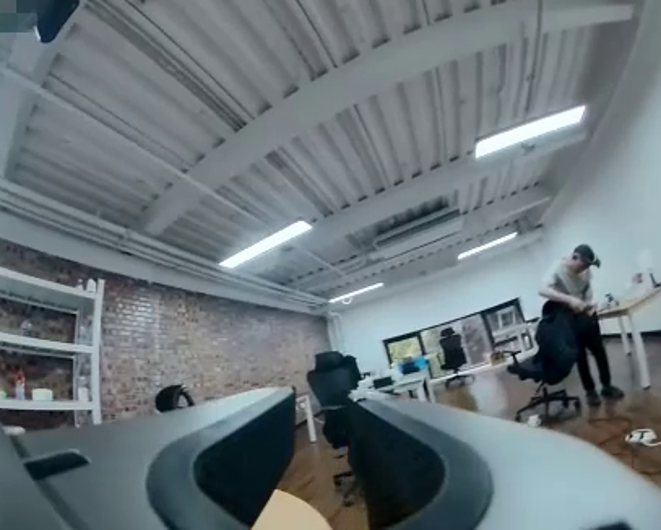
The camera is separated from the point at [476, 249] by 425 cm.
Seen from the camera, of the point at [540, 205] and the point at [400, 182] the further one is the point at [540, 205].
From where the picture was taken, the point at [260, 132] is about 170 cm away.
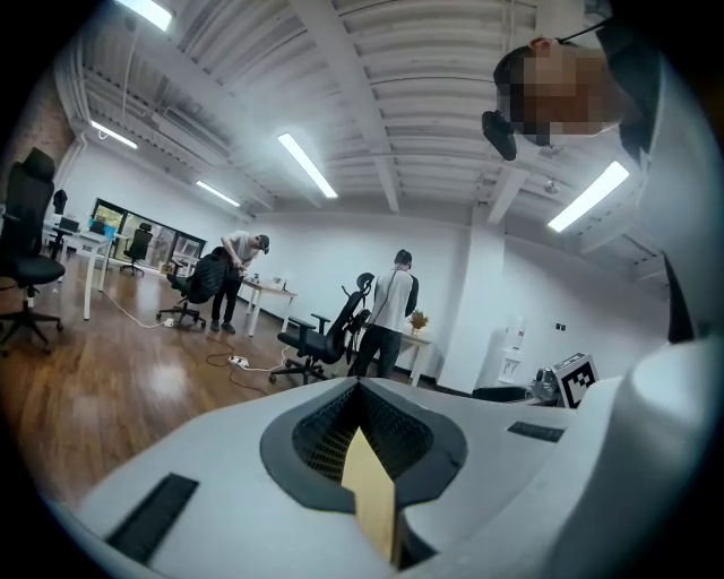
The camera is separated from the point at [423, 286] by 259 cm.
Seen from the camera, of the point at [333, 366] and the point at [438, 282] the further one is the point at [438, 282].
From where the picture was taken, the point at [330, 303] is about 310 cm away.
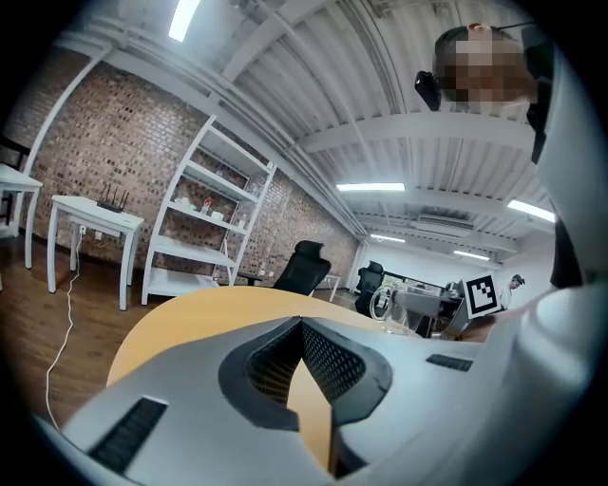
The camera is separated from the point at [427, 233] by 354 cm.
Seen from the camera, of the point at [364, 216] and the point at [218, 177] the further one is the point at [364, 216].
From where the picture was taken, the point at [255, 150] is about 210 cm away.
